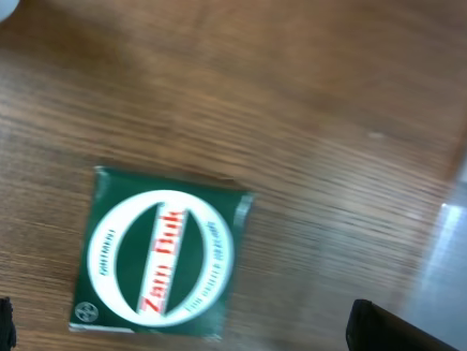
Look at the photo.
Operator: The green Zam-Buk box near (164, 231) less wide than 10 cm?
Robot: yep
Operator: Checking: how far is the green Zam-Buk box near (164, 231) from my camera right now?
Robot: I'd say 5 in.
